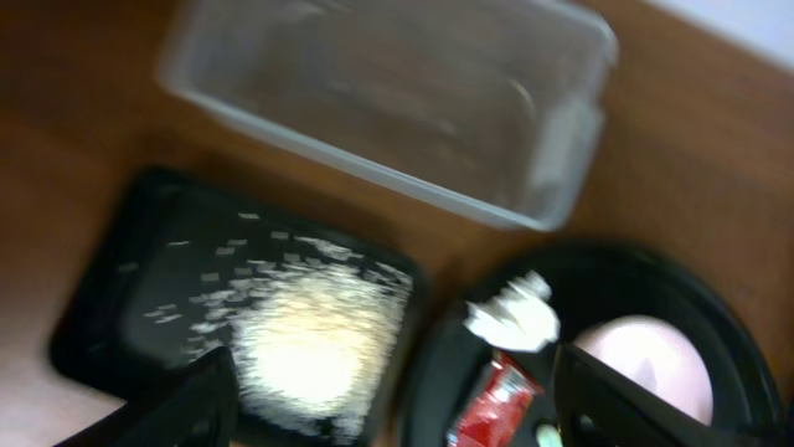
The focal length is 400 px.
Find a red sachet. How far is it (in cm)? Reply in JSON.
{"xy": [486, 426], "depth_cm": 35.8}
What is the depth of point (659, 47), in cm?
44.5
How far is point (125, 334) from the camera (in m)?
0.35
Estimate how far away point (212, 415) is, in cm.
8.3
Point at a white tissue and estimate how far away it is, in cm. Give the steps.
Position in the image: (514, 322)
Opposite edges: (481, 338), (547, 304)
Size in pixels = √((547 - 481)² + (338 - 304)²) = 74 px
Physical size ≈ 6.5 cm
Depth = focal length × physical size / size in pixels = 400 × 6.5 / 74 = 35.1 cm
